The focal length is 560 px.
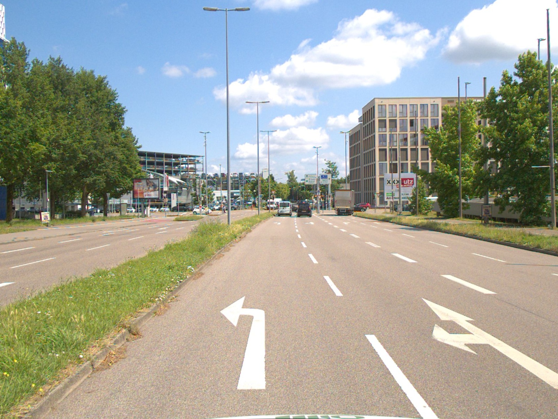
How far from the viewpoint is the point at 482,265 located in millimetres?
15750

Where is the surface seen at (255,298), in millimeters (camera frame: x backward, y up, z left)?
(-9806, -1466, 406)

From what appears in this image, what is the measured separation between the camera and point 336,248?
2189 cm

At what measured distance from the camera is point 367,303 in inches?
367

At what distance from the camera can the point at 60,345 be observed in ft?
17.2

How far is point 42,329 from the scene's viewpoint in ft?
18.9

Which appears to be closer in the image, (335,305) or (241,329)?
(241,329)

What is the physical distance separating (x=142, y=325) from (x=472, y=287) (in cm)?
702

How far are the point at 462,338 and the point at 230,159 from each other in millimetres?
26318

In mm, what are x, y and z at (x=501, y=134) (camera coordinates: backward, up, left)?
(-34322, 4373, -13656)

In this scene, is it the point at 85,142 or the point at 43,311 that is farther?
the point at 85,142

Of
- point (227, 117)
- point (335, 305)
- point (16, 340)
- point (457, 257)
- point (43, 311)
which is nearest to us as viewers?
point (16, 340)

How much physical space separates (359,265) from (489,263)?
3971 millimetres

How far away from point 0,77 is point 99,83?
1339 inches

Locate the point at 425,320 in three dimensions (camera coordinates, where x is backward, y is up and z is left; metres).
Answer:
(-7.88, -1.48, -2.06)

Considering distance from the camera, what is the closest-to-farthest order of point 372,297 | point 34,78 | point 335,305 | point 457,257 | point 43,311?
point 43,311, point 335,305, point 372,297, point 457,257, point 34,78

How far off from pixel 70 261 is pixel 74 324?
12211 millimetres

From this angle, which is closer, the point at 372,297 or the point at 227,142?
the point at 372,297

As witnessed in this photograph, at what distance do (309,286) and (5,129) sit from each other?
4102 centimetres

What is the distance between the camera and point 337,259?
17273mm

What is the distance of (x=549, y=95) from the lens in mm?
30298

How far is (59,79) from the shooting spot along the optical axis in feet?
205

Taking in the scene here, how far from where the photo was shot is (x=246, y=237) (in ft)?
93.6
